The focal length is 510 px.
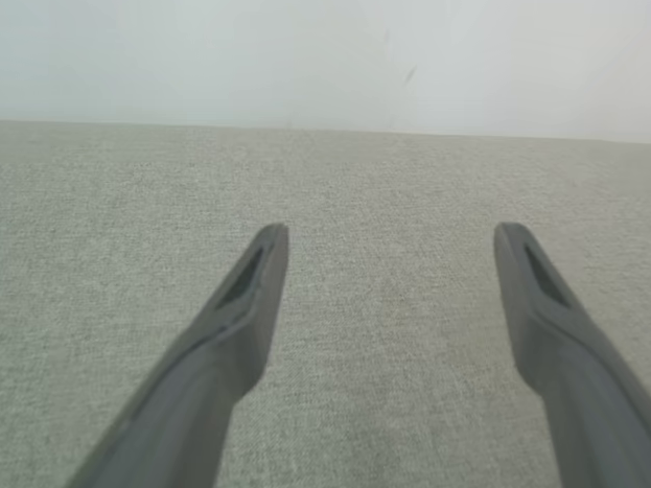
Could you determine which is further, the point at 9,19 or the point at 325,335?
the point at 9,19

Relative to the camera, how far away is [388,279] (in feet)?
0.706

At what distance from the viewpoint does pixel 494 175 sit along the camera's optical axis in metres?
0.320

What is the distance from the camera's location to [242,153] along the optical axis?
1.012 ft

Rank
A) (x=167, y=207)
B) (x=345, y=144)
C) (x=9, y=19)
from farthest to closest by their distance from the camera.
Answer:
1. (x=9, y=19)
2. (x=345, y=144)
3. (x=167, y=207)

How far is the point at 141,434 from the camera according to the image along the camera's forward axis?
67 mm

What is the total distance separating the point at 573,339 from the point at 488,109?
1.733ft

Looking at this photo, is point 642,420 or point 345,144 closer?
point 642,420

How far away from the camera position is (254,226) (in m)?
0.238

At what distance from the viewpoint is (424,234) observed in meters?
0.247

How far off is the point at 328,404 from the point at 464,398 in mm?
47

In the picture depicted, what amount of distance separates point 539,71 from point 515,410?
18.85 inches

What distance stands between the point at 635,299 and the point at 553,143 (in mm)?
204

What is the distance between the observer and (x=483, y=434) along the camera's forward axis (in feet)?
0.530

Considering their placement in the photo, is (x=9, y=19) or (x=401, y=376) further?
(x=9, y=19)

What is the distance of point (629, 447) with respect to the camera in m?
0.061

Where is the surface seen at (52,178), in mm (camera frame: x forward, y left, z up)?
(260, 133, 32)

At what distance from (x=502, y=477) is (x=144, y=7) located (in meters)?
0.442

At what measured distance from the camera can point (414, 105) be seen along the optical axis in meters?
0.535

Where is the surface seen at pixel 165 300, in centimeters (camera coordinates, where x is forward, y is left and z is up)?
(19.4, 5.8, -2.1)

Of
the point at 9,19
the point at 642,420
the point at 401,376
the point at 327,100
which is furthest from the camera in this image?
the point at 327,100

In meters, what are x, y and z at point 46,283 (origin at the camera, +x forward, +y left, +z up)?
(0.196, 0.101, -0.014)

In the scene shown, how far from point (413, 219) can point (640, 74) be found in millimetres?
491
